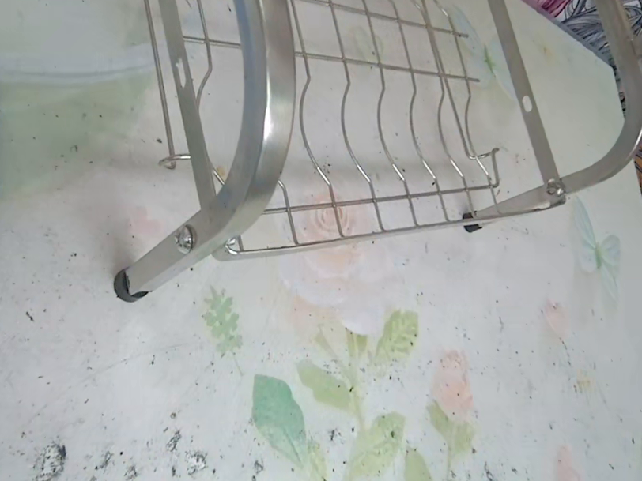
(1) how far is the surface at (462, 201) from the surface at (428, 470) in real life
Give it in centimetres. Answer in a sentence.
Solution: A straight line from the surface at (428, 470) to the surface at (462, 201) would be 21.3 centimetres long.
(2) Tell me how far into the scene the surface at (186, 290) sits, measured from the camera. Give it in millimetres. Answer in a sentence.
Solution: Measured from the camera, the surface at (186, 290) is 283 millimetres away.
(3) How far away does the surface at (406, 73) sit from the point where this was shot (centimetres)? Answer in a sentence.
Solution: From the viewpoint of this photo, the surface at (406, 73) is 46.8 centimetres away.
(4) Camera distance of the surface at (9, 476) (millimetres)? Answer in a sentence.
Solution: From the viewpoint of this photo, the surface at (9, 476) is 210 millimetres away.
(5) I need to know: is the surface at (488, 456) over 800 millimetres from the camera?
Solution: No
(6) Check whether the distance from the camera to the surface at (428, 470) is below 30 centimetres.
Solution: No
